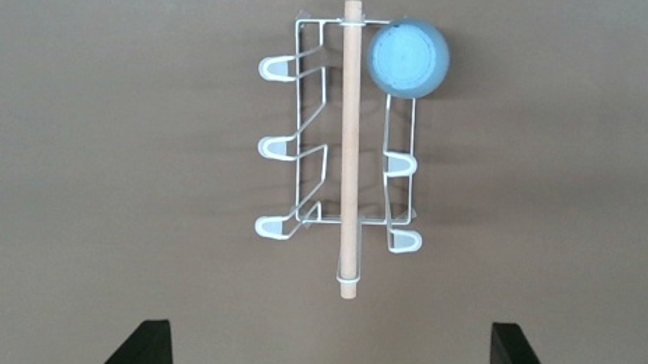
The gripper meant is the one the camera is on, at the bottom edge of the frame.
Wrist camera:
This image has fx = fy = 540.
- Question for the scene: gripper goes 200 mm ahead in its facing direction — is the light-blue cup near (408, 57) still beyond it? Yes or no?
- yes
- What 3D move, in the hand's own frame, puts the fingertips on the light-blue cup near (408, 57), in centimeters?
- It's 4.5 cm right, 11.3 cm up and 28.7 cm forward in the gripper's frame.
